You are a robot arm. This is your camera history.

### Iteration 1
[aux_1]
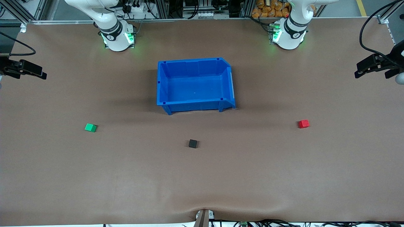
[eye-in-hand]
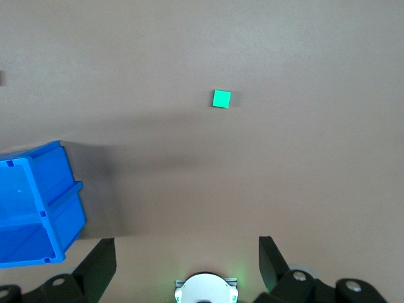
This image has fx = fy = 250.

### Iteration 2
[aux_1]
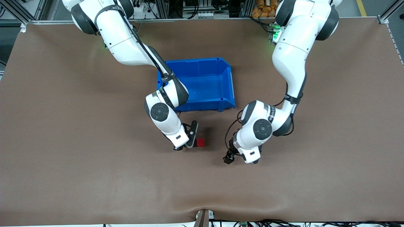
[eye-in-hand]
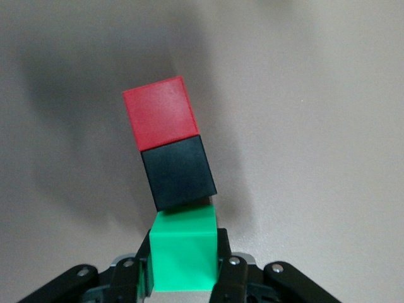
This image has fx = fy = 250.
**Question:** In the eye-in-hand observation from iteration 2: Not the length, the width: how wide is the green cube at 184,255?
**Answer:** 31 millimetres

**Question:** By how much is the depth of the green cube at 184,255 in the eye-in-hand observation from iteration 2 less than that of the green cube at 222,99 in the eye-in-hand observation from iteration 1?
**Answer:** 421 millimetres

